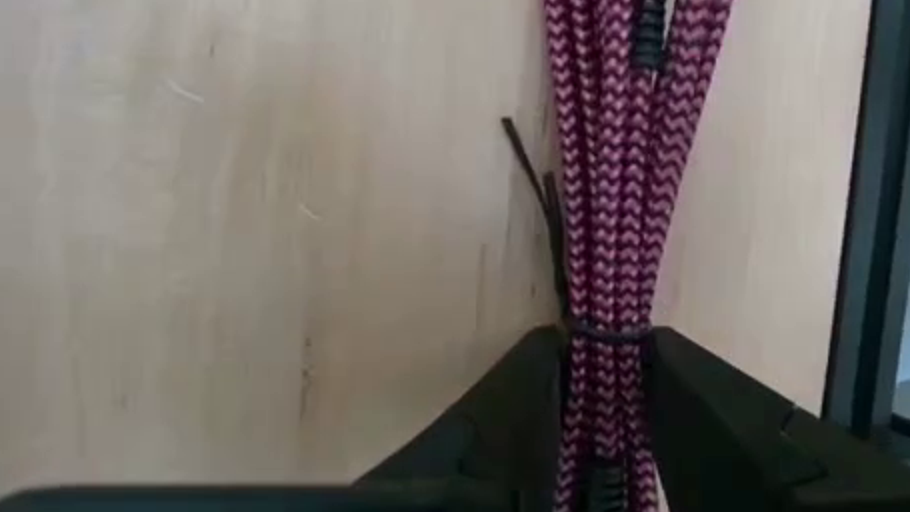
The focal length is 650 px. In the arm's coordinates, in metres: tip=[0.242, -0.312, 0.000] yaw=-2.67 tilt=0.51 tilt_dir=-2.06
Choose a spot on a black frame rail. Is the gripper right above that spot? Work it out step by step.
Black frame rail: at (893, 163)
Going straight down, the gripper lands at: (605, 361)
Offset right in the picture: about 0.070 m
Offset up in the picture: about 0.035 m
Picture right, in the arm's axes = (cos(yaw), sin(yaw)) = (cos(-2.67), sin(-2.67)) = (-0.891, -0.454)
Picture up, in the arm's axes = (-sin(yaw), cos(yaw)) = (0.454, -0.891)
Move = offset right * picture right + offset up * picture up = 0.070 * (-0.891, -0.454) + 0.035 * (0.454, -0.891) = (-0.046, -0.063) m
Target = tip + move = (0.242, -0.312) + (-0.046, -0.063) = (0.196, -0.375) m
Distance to move = sqrt((-0.046)^2 + (-0.063)^2) = 0.078 m
Lined up (within 0.02 m)? 0.078 >= 0.02, so no
